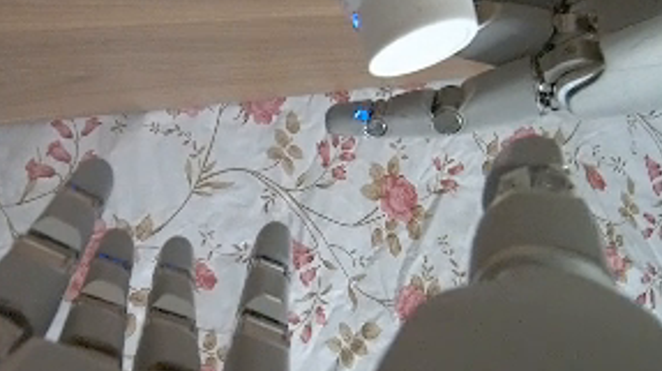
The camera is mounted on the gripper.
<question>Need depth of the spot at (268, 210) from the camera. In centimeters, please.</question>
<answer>Approximately 60.4 centimeters.</answer>
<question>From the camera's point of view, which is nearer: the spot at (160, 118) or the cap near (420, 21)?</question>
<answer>Closer: the cap near (420, 21)</answer>
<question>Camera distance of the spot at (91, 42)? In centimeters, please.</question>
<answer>39.9 centimeters, roughly.</answer>
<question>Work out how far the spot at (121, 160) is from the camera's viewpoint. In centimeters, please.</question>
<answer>I'd estimate 53.7 centimeters.</answer>
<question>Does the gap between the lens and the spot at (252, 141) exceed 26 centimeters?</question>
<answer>yes</answer>
